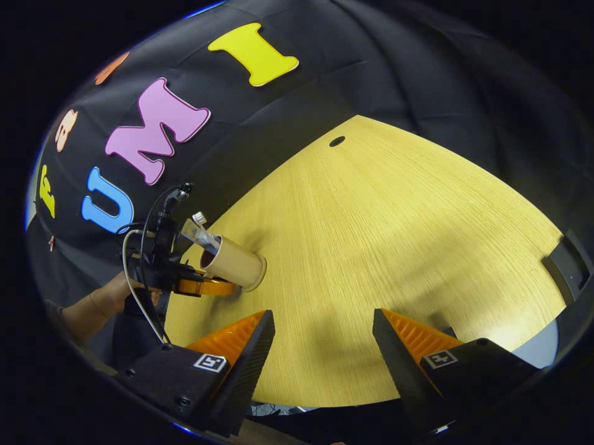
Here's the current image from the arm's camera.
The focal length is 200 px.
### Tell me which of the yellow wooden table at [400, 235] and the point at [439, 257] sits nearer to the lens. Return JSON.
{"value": "point at [439, 257]"}

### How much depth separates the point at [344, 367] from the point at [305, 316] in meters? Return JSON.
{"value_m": 0.086}

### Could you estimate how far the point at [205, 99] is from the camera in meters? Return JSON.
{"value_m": 0.454}

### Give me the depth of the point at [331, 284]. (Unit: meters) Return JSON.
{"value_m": 0.254}

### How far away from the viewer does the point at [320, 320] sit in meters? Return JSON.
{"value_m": 0.228}

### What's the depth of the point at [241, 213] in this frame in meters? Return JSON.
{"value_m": 0.662}

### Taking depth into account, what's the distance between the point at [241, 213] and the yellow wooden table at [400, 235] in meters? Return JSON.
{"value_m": 0.543}

